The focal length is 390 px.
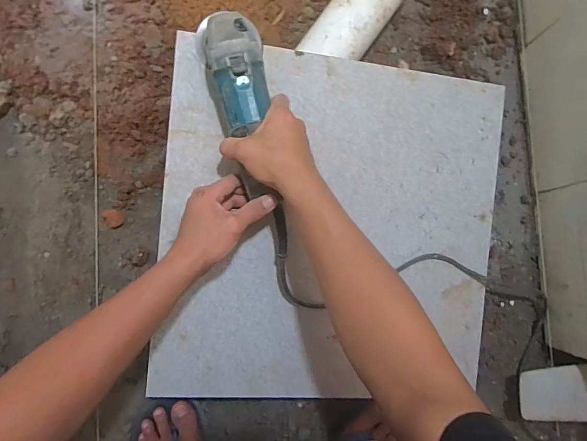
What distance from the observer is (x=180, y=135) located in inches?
20.90

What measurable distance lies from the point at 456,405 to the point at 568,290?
1.303ft

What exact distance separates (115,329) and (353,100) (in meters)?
0.43

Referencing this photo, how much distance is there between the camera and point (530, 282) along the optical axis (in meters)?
0.63

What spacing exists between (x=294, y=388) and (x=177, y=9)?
2.111ft

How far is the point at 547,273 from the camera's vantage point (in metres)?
0.60

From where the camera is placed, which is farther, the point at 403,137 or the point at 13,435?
the point at 403,137

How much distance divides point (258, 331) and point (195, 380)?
0.356 ft

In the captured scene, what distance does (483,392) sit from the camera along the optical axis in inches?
24.17

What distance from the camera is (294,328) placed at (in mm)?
566

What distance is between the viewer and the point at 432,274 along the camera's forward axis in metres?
0.60

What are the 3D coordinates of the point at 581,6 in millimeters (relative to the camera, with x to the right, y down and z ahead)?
(391, -290, 520)

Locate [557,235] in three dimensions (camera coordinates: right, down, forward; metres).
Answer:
(0.402, 0.022, 0.583)

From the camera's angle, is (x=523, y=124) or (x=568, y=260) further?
(x=523, y=124)

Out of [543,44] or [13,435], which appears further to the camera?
[543,44]

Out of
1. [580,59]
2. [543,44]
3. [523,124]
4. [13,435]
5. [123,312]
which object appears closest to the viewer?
[13,435]

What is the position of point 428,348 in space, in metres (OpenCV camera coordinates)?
(0.115, 0.108, 0.328)

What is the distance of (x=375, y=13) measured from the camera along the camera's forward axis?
588 mm

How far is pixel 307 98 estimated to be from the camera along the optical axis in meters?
0.56

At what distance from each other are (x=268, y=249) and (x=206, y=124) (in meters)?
0.19

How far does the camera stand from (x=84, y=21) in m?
0.67

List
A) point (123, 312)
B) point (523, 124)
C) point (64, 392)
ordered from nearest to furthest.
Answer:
point (64, 392) → point (123, 312) → point (523, 124)

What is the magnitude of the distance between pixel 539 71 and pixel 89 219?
754mm
